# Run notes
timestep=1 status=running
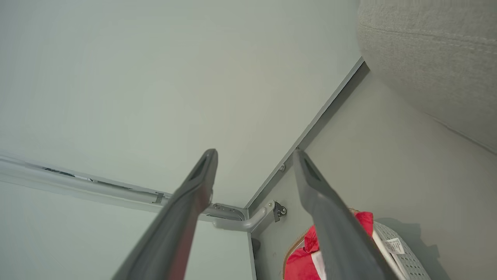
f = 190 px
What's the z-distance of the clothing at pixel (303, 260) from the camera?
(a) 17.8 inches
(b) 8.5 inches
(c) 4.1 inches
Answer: (a) 17.8 inches
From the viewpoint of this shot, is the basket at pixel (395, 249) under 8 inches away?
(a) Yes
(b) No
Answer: (b) No
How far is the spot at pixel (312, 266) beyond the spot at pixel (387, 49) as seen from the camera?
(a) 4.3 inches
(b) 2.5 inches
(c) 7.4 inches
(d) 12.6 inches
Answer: (c) 7.4 inches
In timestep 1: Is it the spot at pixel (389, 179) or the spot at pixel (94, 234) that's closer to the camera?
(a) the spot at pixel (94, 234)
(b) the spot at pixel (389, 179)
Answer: (b) the spot at pixel (389, 179)
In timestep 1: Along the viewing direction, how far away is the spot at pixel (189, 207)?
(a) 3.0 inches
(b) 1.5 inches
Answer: (a) 3.0 inches
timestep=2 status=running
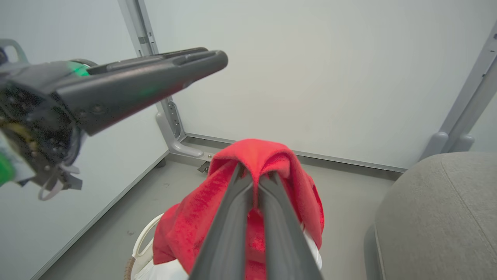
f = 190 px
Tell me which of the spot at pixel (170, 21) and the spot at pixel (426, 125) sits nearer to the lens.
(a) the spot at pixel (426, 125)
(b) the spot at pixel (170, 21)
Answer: (a) the spot at pixel (426, 125)
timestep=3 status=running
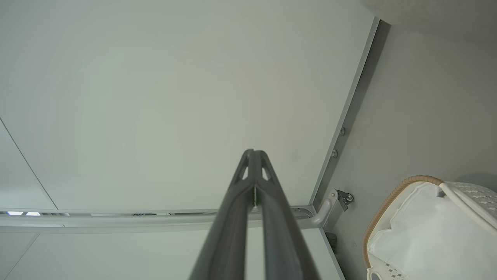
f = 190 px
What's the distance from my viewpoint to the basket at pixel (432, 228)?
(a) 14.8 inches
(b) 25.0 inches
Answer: (a) 14.8 inches
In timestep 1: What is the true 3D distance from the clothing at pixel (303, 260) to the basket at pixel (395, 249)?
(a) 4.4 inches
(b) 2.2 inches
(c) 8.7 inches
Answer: (c) 8.7 inches
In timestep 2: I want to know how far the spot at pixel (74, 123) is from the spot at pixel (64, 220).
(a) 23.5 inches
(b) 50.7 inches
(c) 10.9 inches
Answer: (a) 23.5 inches
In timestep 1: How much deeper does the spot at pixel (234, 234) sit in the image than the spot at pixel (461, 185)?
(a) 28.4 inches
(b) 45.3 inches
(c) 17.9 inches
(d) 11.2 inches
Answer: (c) 17.9 inches
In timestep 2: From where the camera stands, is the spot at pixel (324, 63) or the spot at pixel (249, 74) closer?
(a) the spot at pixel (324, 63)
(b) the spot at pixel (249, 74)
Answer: (a) the spot at pixel (324, 63)
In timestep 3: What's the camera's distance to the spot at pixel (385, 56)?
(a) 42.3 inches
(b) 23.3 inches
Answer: (b) 23.3 inches
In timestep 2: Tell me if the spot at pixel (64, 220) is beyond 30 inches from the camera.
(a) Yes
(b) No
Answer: (b) No
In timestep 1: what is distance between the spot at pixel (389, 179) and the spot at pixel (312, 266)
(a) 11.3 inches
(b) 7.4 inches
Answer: (a) 11.3 inches
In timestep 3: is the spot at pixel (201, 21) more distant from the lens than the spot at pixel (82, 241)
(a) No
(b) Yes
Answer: (a) No
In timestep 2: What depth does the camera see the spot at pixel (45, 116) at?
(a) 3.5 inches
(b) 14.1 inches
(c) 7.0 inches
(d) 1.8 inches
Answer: (a) 3.5 inches
